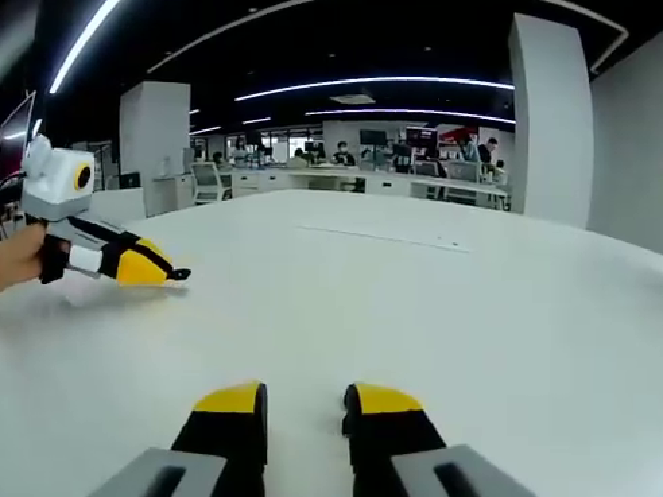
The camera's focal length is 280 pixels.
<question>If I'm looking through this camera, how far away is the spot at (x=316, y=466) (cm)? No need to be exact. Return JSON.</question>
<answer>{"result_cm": 10}</answer>
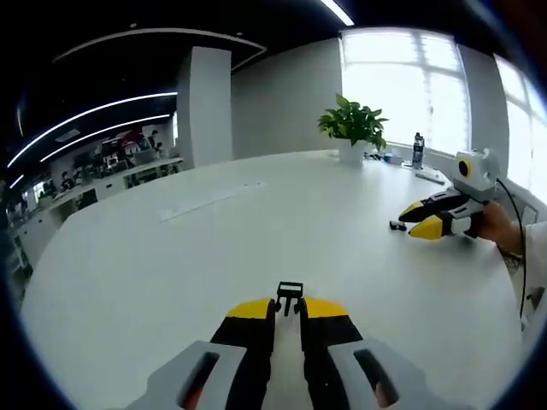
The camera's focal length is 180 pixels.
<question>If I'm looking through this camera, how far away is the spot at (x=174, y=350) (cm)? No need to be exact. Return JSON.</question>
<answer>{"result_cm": 9}</answer>
